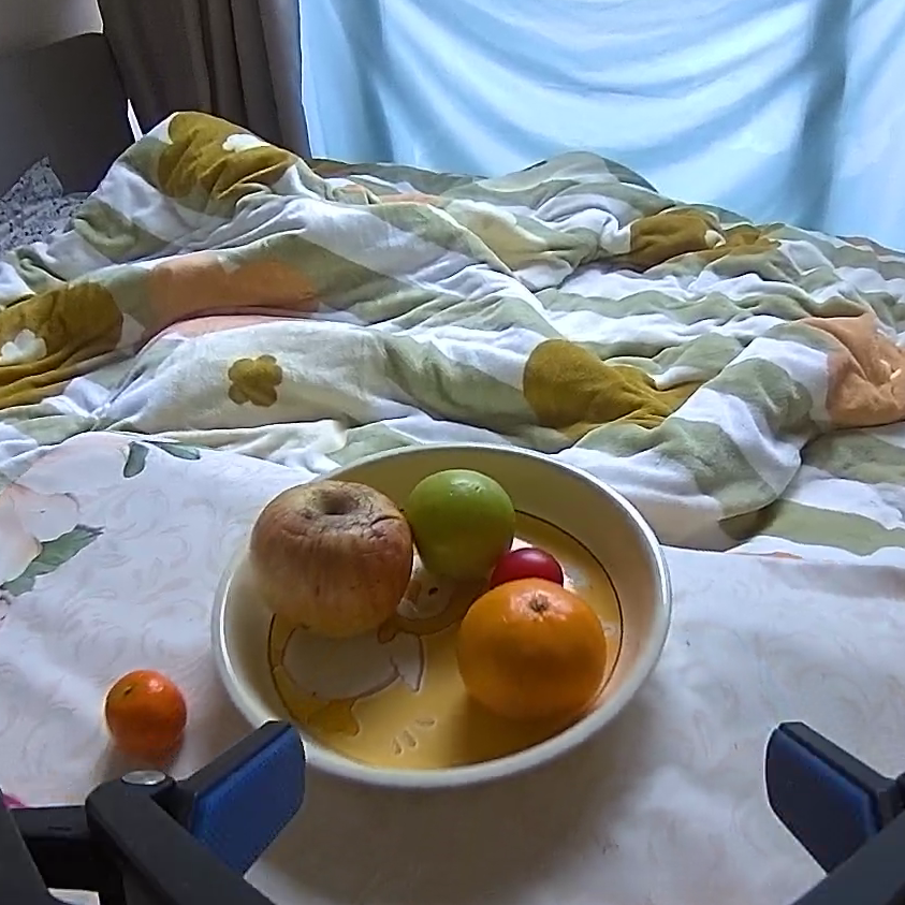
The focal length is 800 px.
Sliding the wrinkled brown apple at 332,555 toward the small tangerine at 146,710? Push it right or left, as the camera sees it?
left
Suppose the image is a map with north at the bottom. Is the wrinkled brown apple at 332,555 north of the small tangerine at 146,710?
no
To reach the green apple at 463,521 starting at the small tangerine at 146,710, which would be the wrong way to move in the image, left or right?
left
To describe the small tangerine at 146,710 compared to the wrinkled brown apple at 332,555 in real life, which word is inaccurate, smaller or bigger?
bigger
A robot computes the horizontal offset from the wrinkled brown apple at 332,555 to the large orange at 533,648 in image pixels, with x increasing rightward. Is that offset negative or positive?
positive
